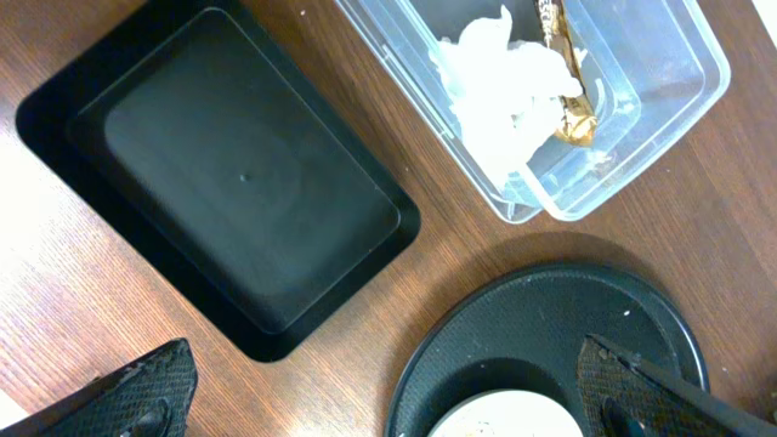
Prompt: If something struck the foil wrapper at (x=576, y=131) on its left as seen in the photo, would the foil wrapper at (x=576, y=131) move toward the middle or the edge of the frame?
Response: the edge

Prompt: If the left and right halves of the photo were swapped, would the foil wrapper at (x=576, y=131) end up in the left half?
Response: yes

